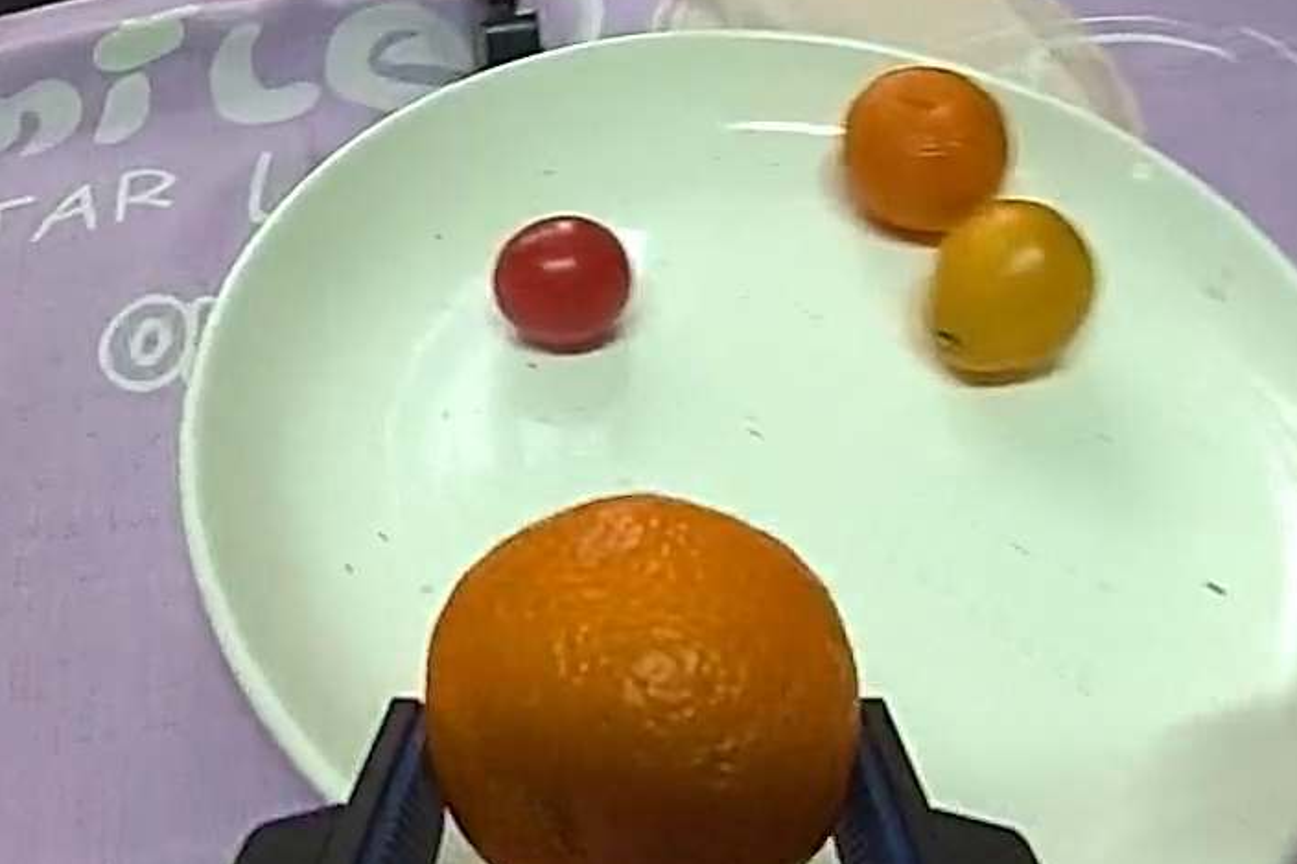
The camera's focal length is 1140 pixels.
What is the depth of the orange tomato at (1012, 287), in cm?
25.5
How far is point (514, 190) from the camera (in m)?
0.28
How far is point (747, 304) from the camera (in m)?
0.27
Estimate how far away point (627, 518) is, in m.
0.11
